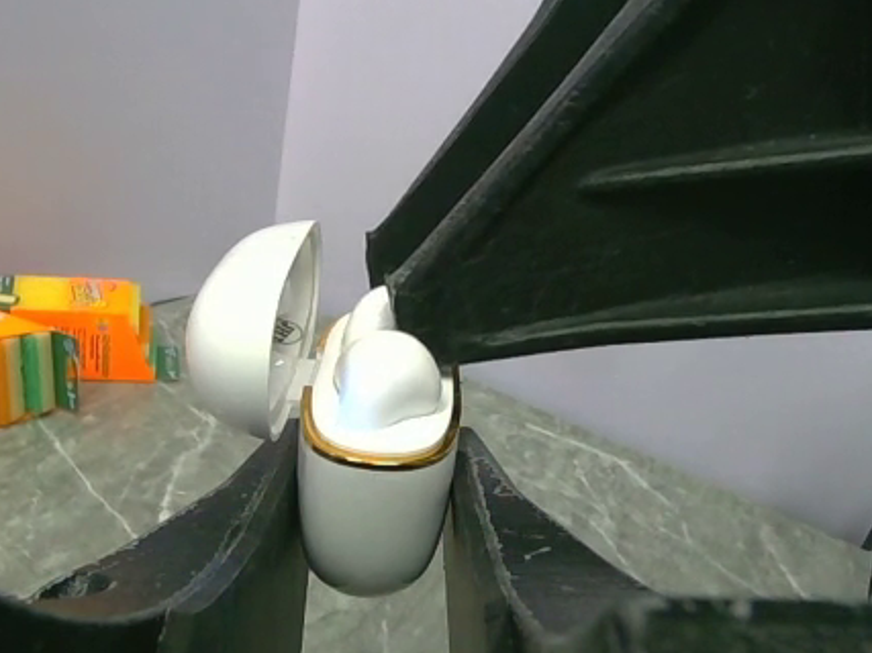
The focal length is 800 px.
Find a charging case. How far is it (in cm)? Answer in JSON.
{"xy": [366, 392], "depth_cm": 10.8}
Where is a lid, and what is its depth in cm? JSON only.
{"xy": [252, 317], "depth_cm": 11.4}
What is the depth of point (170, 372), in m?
0.729
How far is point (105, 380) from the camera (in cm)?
69.8
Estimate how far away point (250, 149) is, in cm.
89.9
